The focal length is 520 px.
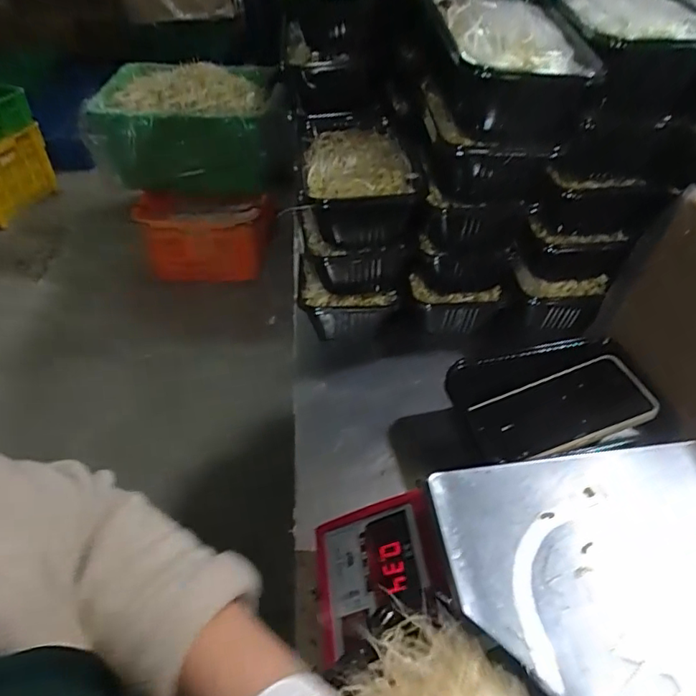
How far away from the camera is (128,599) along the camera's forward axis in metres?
0.247

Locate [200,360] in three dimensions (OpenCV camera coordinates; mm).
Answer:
(-469, 40, 1665)

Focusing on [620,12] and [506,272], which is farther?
[506,272]

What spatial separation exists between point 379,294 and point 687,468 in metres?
0.333

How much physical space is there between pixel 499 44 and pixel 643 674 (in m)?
0.450

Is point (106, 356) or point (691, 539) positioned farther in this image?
point (106, 356)

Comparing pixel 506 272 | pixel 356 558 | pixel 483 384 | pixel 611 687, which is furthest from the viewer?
pixel 506 272

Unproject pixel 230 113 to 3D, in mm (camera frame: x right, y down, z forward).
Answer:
(-352, -705, 1568)

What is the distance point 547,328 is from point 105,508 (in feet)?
1.674

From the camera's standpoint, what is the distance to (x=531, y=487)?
1.210 ft

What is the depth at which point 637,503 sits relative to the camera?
0.363 metres

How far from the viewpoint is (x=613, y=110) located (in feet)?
1.476

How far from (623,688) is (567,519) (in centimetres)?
9.6

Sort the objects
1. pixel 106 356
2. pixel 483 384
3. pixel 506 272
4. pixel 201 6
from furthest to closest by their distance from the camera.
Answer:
pixel 201 6 → pixel 106 356 → pixel 506 272 → pixel 483 384

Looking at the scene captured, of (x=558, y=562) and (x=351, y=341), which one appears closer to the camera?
(x=558, y=562)

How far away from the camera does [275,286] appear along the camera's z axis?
69.28 inches

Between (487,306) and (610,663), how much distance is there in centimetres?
35.9

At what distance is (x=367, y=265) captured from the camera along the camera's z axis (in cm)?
54.4

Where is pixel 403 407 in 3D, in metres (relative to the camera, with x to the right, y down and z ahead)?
(0.058, 0.062, 0.548)

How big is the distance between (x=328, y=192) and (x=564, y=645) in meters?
0.406

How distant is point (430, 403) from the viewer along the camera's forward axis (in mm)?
545

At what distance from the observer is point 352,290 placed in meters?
0.571

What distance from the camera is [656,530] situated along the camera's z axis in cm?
35.0
